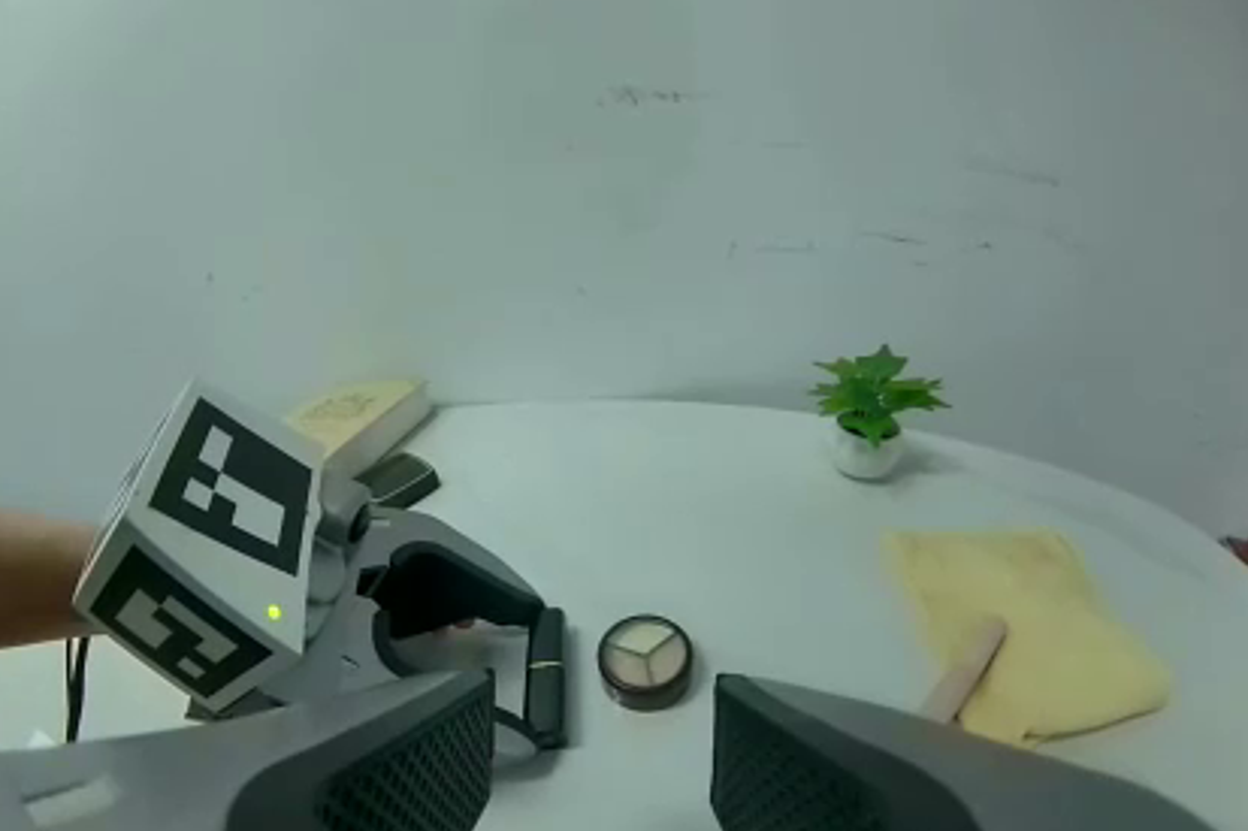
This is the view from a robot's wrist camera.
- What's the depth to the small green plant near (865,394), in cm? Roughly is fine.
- 32 cm
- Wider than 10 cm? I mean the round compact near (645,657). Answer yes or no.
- no
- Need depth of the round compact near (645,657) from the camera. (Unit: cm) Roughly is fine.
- 23 cm
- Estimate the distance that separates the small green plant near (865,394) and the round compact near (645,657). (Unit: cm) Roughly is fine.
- 26 cm
